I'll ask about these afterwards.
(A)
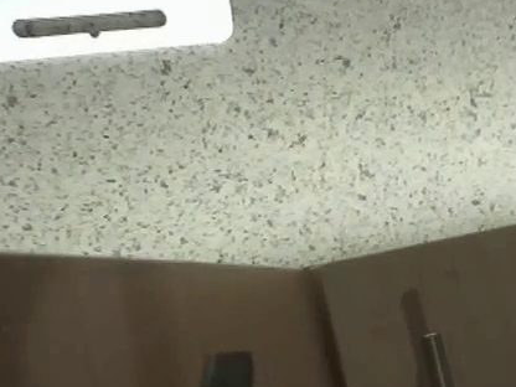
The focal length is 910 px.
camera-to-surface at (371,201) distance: 85.3 cm
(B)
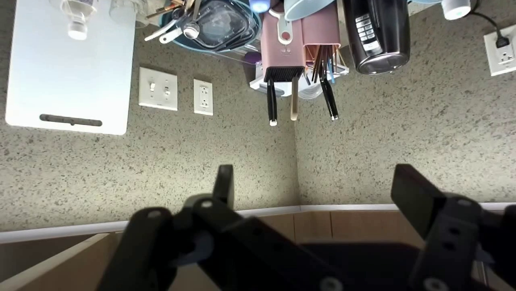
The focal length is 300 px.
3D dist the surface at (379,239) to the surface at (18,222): 78.0 cm
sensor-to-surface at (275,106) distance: 78.5 cm
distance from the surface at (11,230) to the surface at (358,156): 96.7 cm
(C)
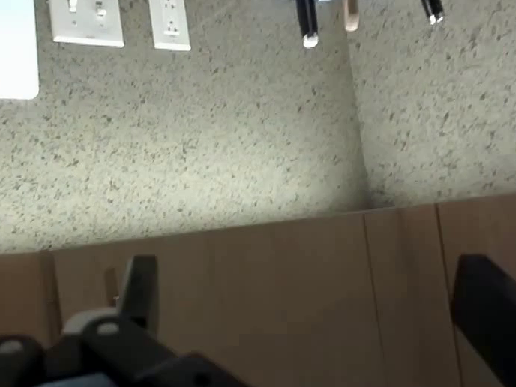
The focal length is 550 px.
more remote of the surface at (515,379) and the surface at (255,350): the surface at (255,350)
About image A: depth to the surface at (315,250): 82.7 cm
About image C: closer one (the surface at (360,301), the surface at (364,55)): the surface at (360,301)
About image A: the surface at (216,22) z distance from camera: 81.9 cm
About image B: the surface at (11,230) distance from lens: 61.4 cm
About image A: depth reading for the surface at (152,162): 79.5 cm
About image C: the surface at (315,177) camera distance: 110.1 cm
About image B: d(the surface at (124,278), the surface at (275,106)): 72.4 cm
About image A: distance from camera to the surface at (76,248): 76.0 cm
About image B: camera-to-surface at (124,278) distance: 7.9 cm
